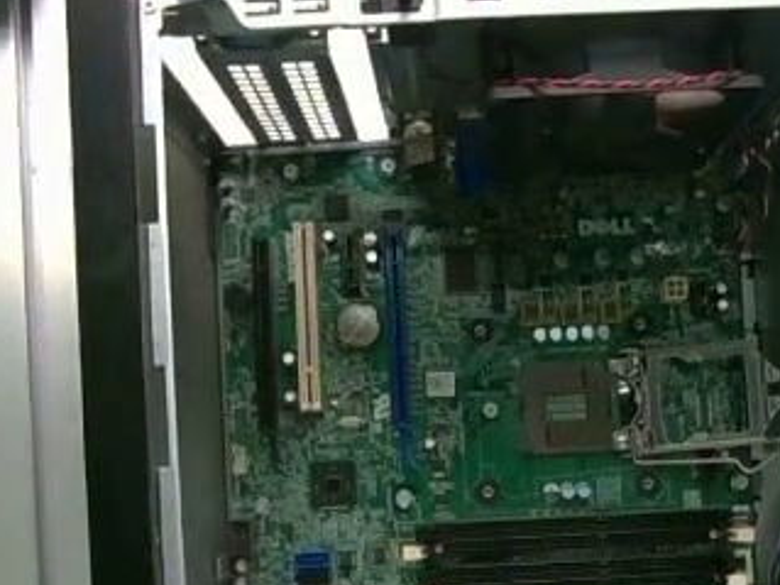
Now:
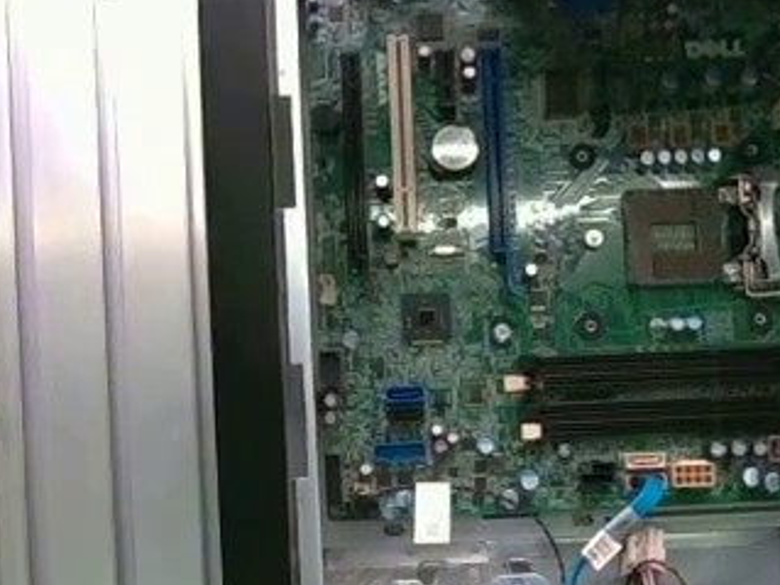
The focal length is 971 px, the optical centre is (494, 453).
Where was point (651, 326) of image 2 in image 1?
[545, 491]
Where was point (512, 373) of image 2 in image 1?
[411, 540]
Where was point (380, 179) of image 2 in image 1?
[288, 354]
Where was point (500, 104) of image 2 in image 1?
[401, 282]
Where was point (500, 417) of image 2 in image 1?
[402, 578]
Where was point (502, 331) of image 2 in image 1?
[404, 497]
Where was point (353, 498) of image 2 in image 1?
out of view
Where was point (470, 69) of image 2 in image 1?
[372, 253]
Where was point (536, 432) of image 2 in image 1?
out of view
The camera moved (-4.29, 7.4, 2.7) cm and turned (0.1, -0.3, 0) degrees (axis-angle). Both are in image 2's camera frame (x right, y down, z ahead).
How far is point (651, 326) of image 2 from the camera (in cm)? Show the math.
Match in image 1: (545, 491)
Lens distortion: small
With the camera's turn undone = (545, 491) rotated by (-0.1, 0.3, 0) degrees = (550, 493)
Shift in y = 493 − 326 = 167 px
Pixels from centre = 493 − 453 = 40 px
Depth = (focal length × move down − pixels from centre × move ahead) / shift = (971 × 7.4 − 40 × 2.7) / 167 = (7185.4 − 108) / 167 = 7077.4 / 167 = 42.4 cm
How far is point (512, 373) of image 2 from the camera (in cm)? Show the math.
Match in image 1: (411, 540)
Lens distortion: small
With the camera's turn undone = (411, 540) rotated by (-0.1, 0.3, 0) degrees = (416, 542)
Shift in y = 542 − 373 = 169 px
Pixels from centre = 542 − 453 = 89 px
Depth = (focal length × move down − pixels from centre × move ahead) / shift = (971 × 7.4 − 89 × 2.7) / 169 = (7185.4 − 240.3) / 169 = 6945.1 / 169 = 41.1 cm
